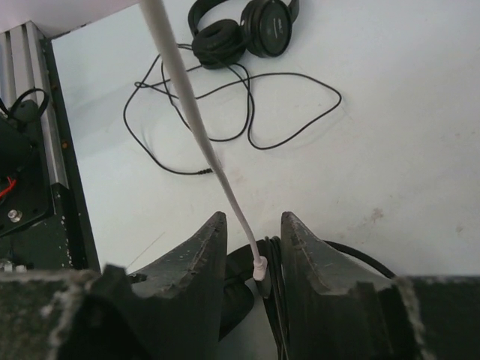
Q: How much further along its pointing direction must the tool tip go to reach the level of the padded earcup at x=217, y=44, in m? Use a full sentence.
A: Projected onto the approach axis, the distance from the fingertips to the padded earcup at x=217, y=44 comes to 0.294 m.
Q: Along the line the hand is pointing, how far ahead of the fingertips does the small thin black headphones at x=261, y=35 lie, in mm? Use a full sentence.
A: The fingertips would come level with the small thin black headphones at x=261, y=35 after a forward move of 295 mm.
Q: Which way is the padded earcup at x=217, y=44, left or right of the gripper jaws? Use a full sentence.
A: The side of the gripper that the padded earcup at x=217, y=44 is on is the left.
